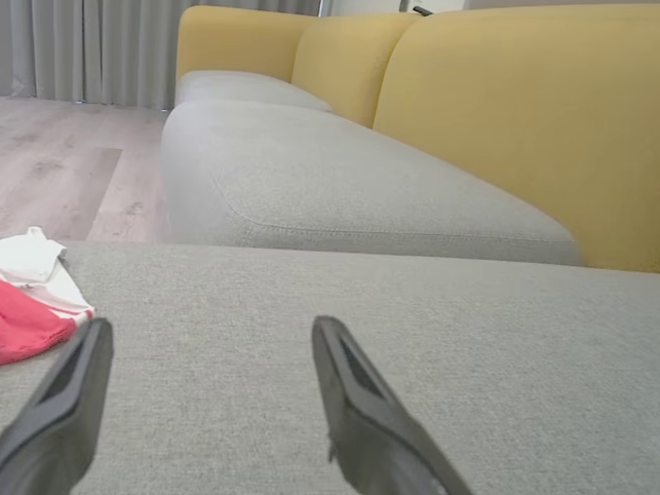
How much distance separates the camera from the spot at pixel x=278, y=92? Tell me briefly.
The depth is 6.8 feet.
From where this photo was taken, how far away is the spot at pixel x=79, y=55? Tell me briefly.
Maybe 10.7 feet.
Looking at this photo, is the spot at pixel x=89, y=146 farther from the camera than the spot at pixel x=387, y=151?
Yes.
